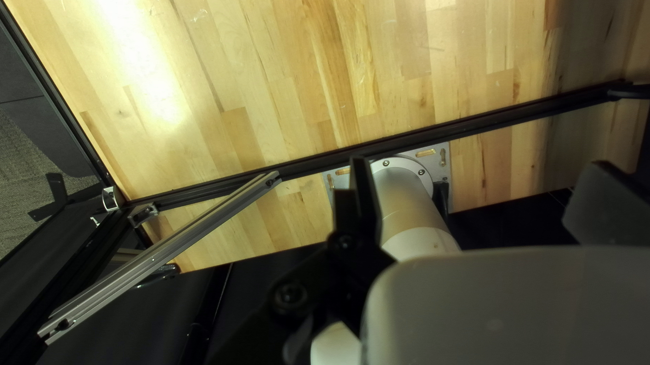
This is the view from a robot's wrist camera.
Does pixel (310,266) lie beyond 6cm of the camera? Yes.
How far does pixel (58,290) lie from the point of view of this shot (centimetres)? 36.4cm.
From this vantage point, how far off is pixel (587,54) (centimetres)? 46.0cm.
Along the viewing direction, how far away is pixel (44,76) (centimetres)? 44.1cm.
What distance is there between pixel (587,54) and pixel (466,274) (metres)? 0.530m.
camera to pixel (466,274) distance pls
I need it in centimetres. 7.2cm.
